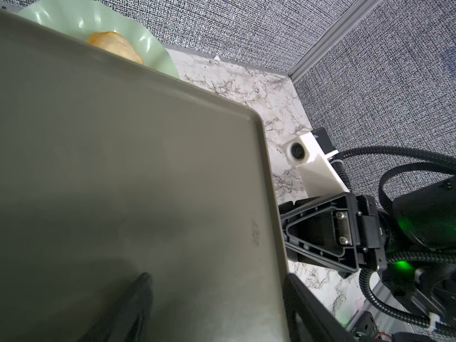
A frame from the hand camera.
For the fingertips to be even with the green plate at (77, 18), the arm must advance 12.3 inches.
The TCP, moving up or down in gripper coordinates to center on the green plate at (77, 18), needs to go 6.2 inches up.
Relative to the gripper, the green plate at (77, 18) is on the left.
